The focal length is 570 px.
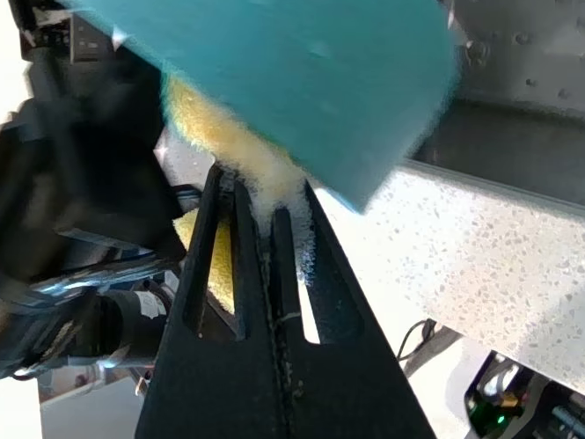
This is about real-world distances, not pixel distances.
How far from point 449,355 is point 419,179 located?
0.831 m

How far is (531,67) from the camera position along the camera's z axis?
0.543 metres

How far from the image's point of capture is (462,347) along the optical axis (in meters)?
1.129

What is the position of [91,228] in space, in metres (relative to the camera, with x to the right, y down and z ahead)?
(-0.071, 0.003, 0.193)

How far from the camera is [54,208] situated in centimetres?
19.4

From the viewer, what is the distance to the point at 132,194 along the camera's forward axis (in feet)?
0.672

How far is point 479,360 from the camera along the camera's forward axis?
111.1 centimetres

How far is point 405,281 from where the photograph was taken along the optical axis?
419 millimetres

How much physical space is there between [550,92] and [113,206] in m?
0.458

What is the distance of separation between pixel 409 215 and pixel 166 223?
0.229 metres

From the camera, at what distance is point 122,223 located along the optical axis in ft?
0.654

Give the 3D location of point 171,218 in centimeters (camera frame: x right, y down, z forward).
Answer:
(-4.7, 0.0, 21.2)

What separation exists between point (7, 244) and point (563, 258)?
29.1cm

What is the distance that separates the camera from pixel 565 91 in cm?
52.7

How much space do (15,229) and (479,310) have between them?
28.7 cm

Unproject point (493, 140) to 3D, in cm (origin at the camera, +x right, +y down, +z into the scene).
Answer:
(16.7, -6.8, 51.1)

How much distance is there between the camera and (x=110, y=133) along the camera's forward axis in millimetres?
208
